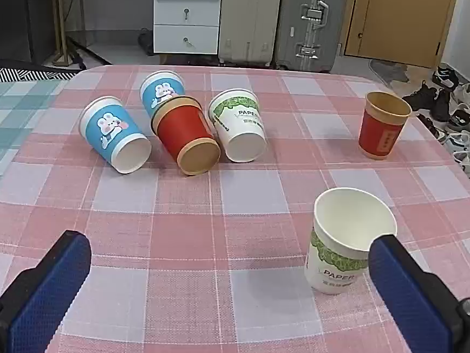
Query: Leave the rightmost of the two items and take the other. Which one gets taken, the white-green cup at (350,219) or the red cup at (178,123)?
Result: the red cup
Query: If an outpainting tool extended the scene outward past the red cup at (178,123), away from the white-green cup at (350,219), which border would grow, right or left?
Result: left
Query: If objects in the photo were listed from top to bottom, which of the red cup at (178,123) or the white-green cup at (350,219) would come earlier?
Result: the red cup
